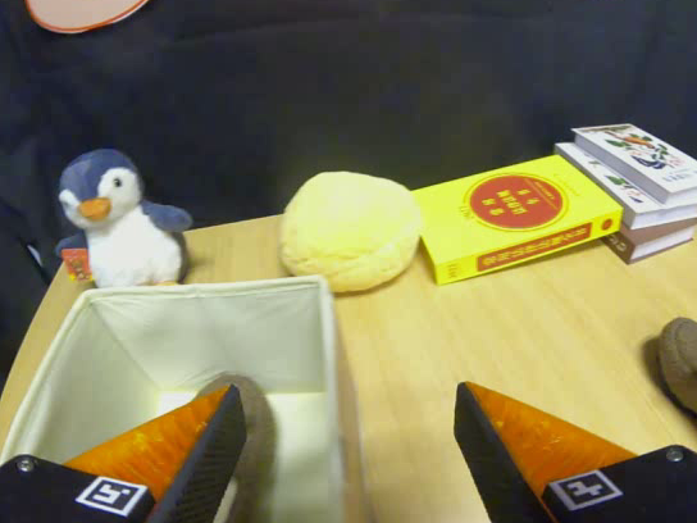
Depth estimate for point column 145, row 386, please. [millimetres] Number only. 340
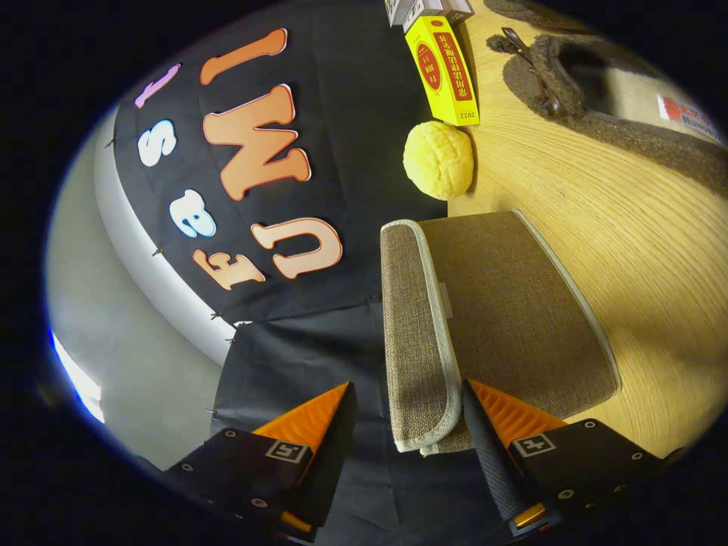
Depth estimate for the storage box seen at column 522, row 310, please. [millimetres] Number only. 179
